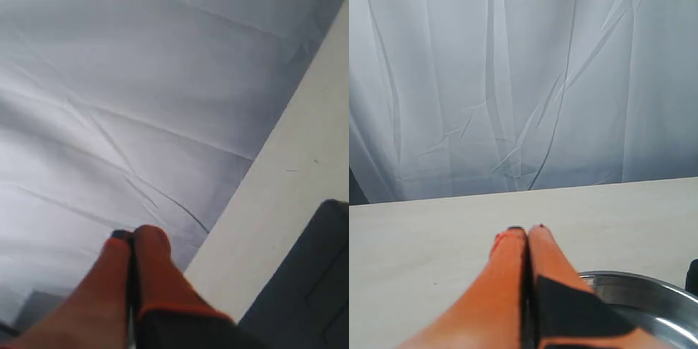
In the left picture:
The arm's lateral step to align the jaws with the case at (318, 291) is 7.4 inches right.
The approach-axis offset between the TCP and the case at (318, 291) is 7.5 inches.
